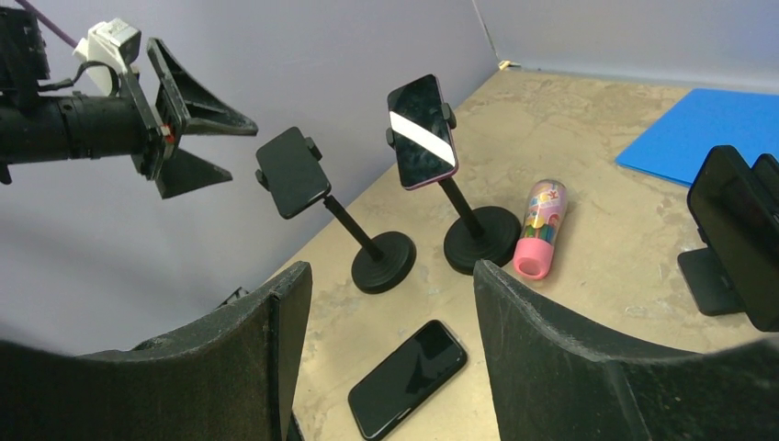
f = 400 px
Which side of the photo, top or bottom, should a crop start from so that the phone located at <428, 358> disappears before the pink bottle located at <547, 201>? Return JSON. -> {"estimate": "bottom"}
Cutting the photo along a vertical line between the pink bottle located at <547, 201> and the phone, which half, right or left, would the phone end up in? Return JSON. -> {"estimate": "left"}
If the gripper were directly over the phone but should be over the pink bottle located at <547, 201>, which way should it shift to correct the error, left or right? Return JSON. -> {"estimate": "right"}
